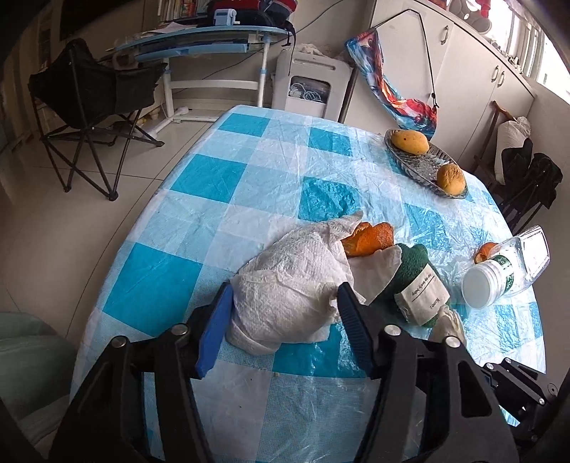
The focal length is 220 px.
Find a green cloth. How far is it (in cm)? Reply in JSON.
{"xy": [410, 270], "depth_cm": 12.4}
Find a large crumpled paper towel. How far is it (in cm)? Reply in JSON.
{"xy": [288, 285], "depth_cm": 11.5}
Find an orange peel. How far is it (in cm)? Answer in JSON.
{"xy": [370, 240], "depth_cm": 14.3}
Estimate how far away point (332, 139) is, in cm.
26.1
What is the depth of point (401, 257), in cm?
13.1
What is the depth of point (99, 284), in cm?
49.6
